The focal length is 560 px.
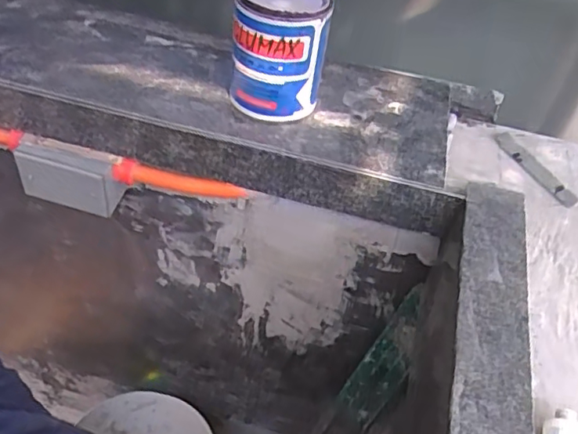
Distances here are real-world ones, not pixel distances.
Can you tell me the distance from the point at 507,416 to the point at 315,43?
1.252 ft

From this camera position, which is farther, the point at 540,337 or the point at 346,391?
the point at 346,391

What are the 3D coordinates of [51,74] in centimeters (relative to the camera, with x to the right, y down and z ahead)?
(-27.3, -16.3, 63.7)

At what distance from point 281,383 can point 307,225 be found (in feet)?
1.308

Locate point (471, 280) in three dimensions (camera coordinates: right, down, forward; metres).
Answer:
(0.161, 0.057, 0.503)

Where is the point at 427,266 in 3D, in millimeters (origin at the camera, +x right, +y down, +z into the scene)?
(171, 62, 704)

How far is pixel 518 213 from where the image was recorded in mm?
575

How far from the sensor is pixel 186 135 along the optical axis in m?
0.612

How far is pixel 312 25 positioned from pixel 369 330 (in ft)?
1.485

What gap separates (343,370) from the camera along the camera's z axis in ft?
2.971

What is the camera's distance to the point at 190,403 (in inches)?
44.51

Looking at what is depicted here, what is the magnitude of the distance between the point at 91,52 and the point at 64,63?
41 mm

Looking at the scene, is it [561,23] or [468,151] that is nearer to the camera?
[468,151]

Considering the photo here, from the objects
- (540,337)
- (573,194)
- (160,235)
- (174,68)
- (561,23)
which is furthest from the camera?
(561,23)

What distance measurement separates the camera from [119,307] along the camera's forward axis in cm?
96.1

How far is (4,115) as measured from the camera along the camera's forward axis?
657 millimetres

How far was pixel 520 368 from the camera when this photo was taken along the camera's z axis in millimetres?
440

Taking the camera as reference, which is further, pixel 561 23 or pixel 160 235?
pixel 561 23

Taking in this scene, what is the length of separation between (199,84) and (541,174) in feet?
1.330

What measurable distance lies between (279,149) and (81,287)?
1.736ft

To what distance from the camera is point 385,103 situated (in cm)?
68.7

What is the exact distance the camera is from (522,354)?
45.0 cm

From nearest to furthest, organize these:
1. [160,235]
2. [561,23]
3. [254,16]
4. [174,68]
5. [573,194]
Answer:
[254,16]
[573,194]
[174,68]
[160,235]
[561,23]
